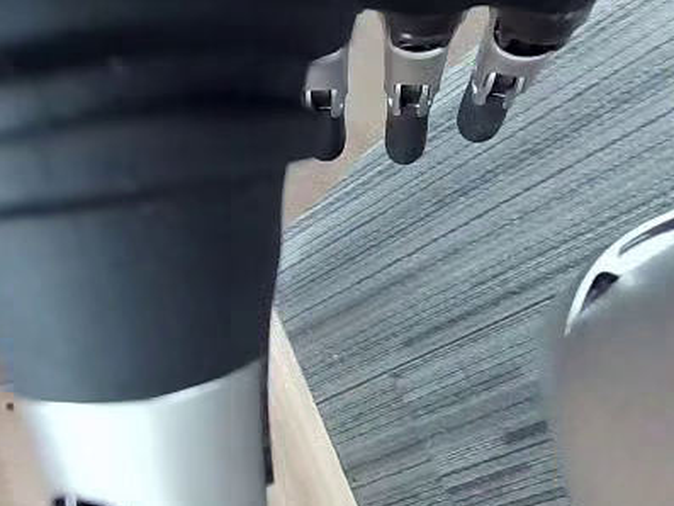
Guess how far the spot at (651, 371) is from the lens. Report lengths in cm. ~14.3 cm.
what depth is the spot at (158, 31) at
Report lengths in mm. ~45 mm.
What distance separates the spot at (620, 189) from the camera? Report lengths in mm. ~534 mm.
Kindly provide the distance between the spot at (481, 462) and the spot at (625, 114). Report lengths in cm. ~40.4 cm.
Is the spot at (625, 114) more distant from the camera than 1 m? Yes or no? No.
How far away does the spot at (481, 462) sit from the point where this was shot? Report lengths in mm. ~574 mm.
